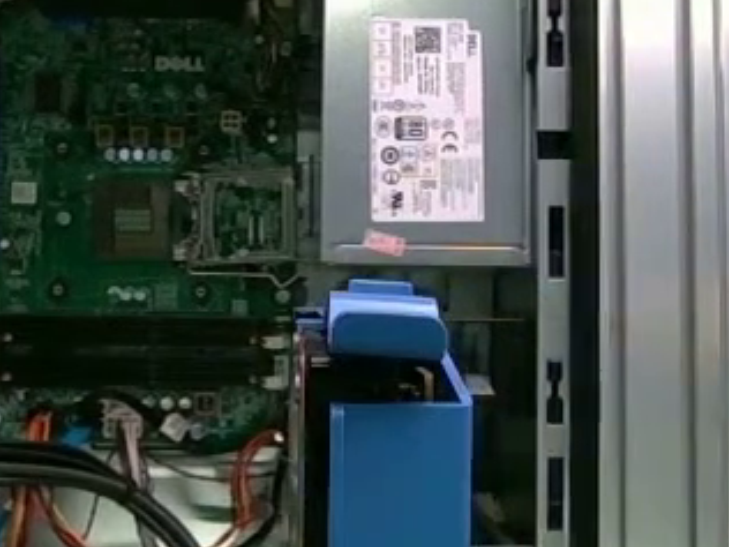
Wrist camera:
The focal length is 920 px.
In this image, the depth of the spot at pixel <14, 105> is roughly 471 mm.
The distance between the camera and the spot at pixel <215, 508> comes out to 482 mm.
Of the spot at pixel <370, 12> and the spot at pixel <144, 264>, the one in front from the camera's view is the spot at pixel <370, 12>.
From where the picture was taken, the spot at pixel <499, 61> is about 349 mm away.
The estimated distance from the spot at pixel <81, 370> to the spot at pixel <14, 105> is 145 mm.
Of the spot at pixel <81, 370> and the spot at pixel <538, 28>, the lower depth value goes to the spot at pixel <538, 28>.
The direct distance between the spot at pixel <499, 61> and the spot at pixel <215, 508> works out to 277 mm.
